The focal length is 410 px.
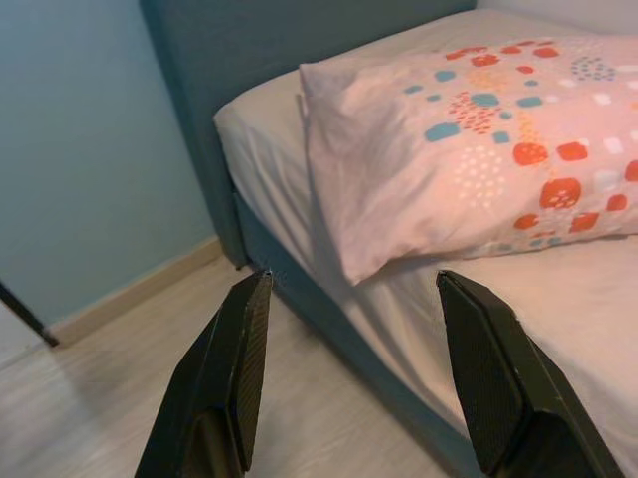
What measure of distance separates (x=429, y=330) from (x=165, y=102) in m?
0.625

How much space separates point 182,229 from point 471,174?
2.340ft

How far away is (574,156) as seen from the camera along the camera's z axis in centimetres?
39.9

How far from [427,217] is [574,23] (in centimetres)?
85.7

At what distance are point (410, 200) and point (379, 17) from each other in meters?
0.646

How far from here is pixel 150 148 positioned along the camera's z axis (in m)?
0.783

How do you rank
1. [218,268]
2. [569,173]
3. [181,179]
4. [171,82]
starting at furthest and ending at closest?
[218,268], [181,179], [171,82], [569,173]

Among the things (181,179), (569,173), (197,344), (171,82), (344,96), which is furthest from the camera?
(181,179)

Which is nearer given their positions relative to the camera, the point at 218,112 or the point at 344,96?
the point at 344,96

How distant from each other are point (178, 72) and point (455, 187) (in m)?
0.511

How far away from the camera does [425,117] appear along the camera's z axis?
44.1 centimetres

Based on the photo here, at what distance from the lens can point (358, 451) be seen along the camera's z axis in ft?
2.384

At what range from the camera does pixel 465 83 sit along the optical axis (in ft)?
1.548

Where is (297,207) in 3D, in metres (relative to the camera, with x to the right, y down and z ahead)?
(-0.033, -0.041, 0.595)

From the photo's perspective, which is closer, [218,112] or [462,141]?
[462,141]

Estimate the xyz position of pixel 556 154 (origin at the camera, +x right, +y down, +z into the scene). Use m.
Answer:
(0.239, -0.081, 0.403)

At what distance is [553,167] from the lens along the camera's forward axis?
39.5cm

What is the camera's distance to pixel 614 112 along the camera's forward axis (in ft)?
1.390

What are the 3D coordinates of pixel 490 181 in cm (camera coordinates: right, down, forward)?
(16.9, -5.3, 39.5)

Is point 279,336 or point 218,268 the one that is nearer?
point 279,336

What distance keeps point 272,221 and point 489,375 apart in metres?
0.607

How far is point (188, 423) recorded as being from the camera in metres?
0.063

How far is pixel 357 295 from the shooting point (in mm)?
549
